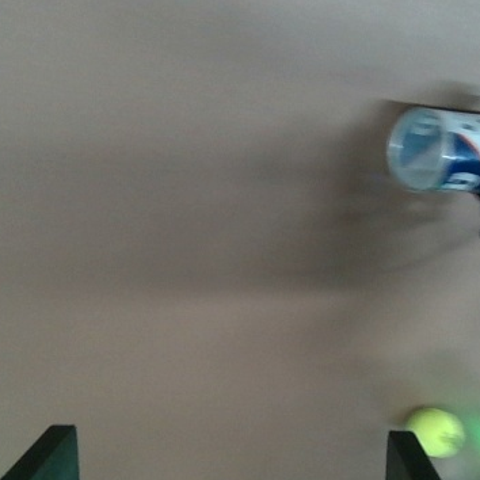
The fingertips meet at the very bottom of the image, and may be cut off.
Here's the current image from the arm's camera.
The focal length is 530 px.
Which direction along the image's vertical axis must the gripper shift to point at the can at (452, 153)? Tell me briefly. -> Up, as the camera sees it.
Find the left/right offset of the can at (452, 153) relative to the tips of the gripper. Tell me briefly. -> For the can at (452, 153): 15.8 cm right.
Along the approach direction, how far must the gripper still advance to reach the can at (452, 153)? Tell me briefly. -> 26.5 cm forward.
